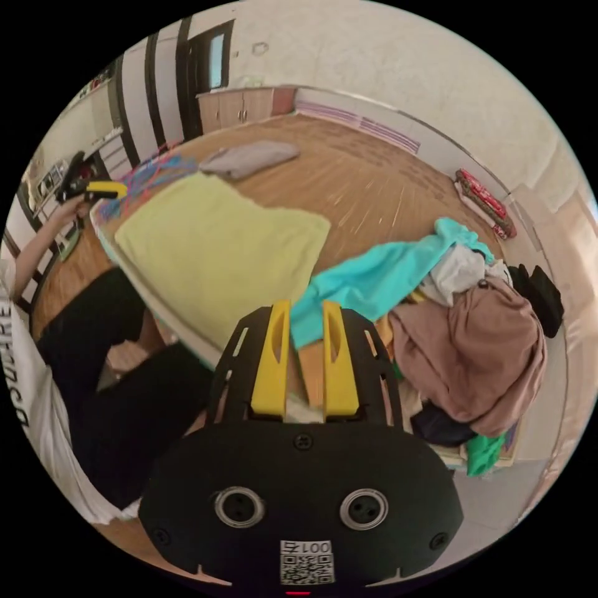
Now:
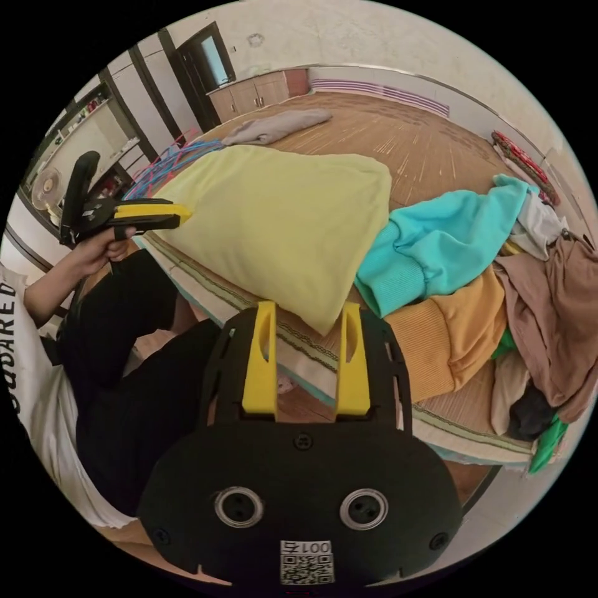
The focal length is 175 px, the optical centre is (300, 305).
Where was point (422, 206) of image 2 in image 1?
[345, 265]
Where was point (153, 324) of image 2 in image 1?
[123, 337]
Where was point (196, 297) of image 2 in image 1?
[172, 326]
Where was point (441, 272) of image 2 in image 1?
hidden
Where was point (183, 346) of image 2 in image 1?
[161, 362]
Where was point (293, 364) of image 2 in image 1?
hidden
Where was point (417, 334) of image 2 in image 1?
[319, 361]
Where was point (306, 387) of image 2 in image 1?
hidden
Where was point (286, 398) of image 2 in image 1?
hidden
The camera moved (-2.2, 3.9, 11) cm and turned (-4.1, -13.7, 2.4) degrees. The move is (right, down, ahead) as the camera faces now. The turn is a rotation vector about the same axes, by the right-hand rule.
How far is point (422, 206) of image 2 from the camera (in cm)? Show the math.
Same point in image 1: (345, 265)
Lens distortion: too large to triangulate
Depth by eye ≈ 19.7 cm
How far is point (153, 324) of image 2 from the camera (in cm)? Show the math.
Same point in image 1: (123, 337)
Lens distortion: too large to triangulate
Depth by eye ≈ 42.7 cm
